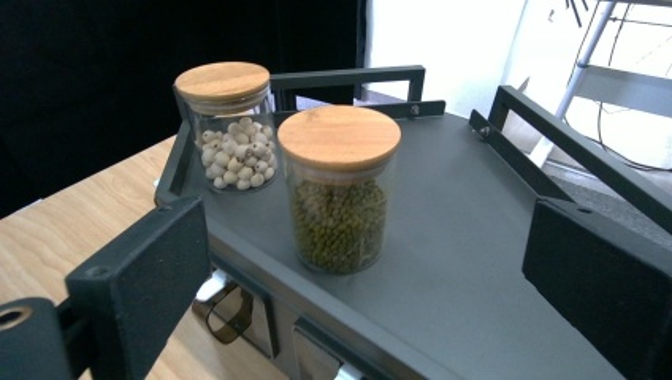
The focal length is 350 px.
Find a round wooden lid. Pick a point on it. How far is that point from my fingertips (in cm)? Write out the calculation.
Where the fingertips would meet: at (362, 209), depth ≈ 11.2 cm
Round wooden lid: at (336, 138), depth ≈ 18.1 cm
Ahead = object depth - fingertip depth = 18.1 - 11.2 = 6.9 cm
Right of the fingertips ≈ -0.8 cm
Down from the fingertips ≈ -3.3 cm
Total distance = sqrt(ahead^2 + right^2 + down^2) = sqrt(6.9^2 + (-0.8)^2 + (-3.3)^2) = 7.7 cm
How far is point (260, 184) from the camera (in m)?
0.283
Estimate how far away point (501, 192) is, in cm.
28.2
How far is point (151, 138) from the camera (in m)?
1.291
